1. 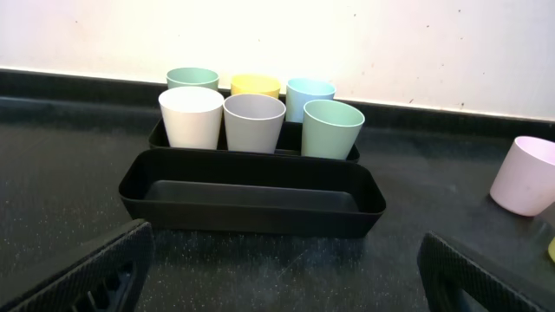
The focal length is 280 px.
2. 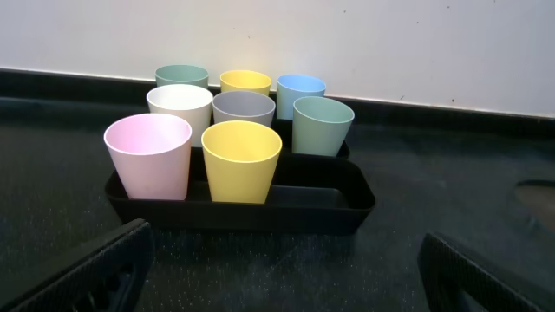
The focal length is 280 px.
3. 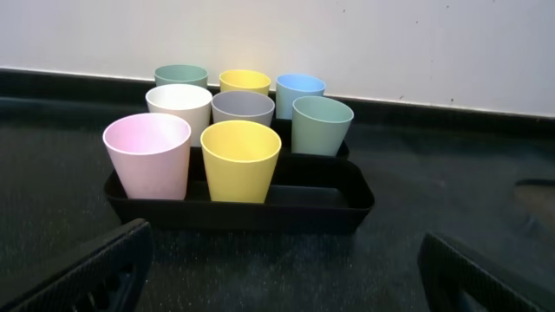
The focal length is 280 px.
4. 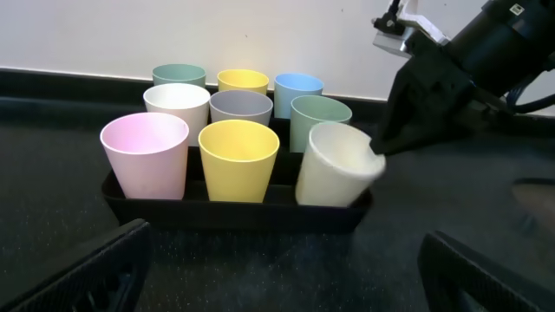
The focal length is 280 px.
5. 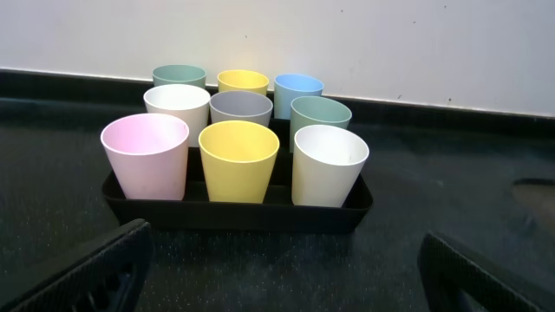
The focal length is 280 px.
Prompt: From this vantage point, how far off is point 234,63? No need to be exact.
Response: Its depth is about 45cm.

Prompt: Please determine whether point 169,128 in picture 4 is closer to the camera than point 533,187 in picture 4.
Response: Yes.

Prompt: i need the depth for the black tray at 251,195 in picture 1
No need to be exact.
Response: Its depth is about 33cm.

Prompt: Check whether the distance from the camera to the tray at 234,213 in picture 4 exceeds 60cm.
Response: No.

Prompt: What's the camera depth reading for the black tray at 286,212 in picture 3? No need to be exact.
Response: That's 27cm.

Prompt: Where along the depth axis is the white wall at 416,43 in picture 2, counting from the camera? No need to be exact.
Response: Roughly 45cm.

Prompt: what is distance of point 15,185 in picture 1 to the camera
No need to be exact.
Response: Roughly 31cm from the viewpoint.

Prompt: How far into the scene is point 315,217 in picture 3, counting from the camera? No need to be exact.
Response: It's 27cm away.

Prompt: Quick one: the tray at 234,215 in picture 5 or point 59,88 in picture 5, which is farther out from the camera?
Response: Looks like point 59,88 in picture 5.

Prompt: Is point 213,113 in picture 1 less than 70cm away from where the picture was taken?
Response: Yes.

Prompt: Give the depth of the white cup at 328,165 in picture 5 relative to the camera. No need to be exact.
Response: That's 24cm.

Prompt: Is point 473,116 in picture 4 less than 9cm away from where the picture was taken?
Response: No.

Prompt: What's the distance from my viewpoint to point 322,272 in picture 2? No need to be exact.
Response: That's 25cm.

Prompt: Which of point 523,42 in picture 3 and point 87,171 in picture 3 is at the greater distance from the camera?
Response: Probably point 523,42 in picture 3.

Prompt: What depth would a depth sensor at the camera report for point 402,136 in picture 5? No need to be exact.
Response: Close to 50cm.

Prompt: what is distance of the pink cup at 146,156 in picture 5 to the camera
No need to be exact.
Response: Looks like 23cm.

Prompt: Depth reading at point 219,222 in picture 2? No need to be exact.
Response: Depth: 27cm.

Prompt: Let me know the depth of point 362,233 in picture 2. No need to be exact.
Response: Roughly 30cm from the viewpoint.

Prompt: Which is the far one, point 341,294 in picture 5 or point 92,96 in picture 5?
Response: Point 92,96 in picture 5, by depth.

